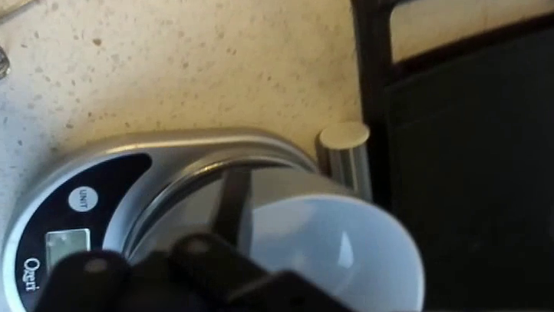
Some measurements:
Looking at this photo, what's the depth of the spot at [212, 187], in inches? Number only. 12.8
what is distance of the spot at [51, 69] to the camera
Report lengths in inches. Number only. 12.2
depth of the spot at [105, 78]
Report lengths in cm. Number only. 32.3
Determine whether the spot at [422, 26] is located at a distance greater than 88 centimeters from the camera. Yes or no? no
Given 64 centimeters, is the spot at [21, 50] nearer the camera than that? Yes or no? yes
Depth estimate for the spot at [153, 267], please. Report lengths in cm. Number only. 11.8
